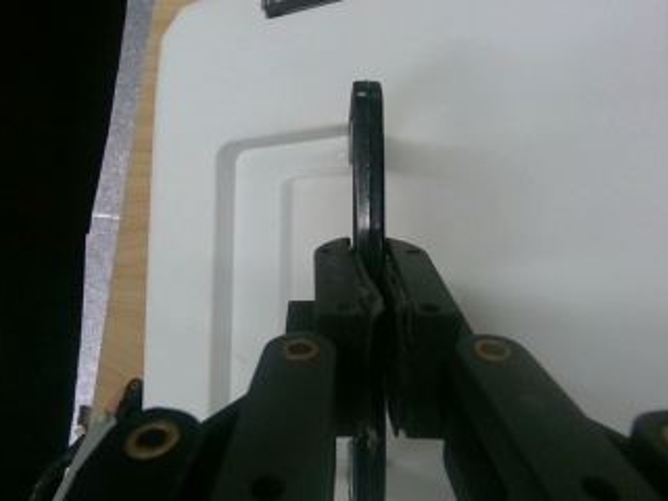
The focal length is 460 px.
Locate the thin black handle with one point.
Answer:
(366, 165)

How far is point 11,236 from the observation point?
954 millimetres

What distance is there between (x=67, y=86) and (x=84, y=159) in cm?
16.9

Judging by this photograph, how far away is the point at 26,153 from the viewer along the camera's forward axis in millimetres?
951

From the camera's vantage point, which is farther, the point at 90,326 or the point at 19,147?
the point at 90,326

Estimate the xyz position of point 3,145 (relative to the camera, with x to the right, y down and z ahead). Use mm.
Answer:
(-673, -215, 906)

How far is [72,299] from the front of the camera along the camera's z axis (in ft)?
3.649

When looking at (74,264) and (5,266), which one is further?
(74,264)

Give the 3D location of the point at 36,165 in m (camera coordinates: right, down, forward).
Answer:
(-0.650, -0.185, 0.975)

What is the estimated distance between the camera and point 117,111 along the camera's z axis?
1158mm

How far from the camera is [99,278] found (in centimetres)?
121.5

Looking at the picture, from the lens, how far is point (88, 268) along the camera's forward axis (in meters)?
1.187

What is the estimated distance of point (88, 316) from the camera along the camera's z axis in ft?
3.841

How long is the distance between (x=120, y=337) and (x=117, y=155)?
0.928m

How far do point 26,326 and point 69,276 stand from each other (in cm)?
14.9

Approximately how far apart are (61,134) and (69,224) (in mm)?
212

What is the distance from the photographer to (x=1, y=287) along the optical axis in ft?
3.123
